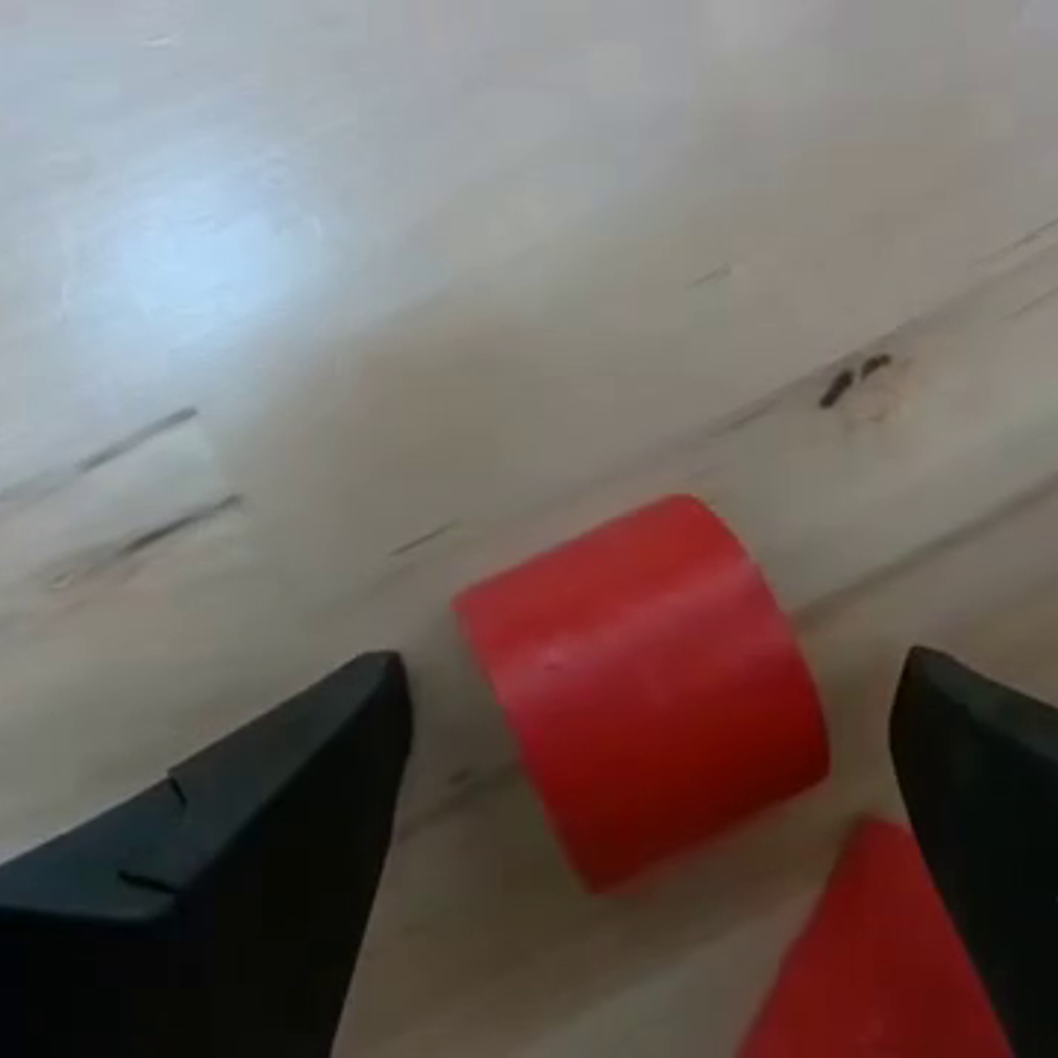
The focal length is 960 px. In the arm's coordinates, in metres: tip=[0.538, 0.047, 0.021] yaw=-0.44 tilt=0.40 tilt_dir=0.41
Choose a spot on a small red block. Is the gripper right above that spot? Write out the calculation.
Small red block: pixel (639, 686)
Going straight down, the gripper lands at: (640, 703)
Gap right in the image: about -0.007 m
Gap up in the image: about 0.007 m
Image right, in the arm's axes = (cos(yaw), sin(yaw)) = (cos(-0.44), sin(-0.44)) = (0.905, -0.426)
Image up, in the arm's axes = (-sin(yaw), cos(yaw)) = (0.426, 0.905)
Move = gap right * image right + gap up * image up = -0.007 * (0.905, -0.426) + 0.007 * (0.426, 0.905) = (-0.003, 0.009) m
New position = tip + move = (0.538, 0.047) + (-0.003, 0.009) = (0.535, 0.056) m
Distance to move = sqrt((-0.003)^2 + 0.009^2) = 0.009 m
Lined up (within 0.02 m)? 0.009 < 0.02, so yes
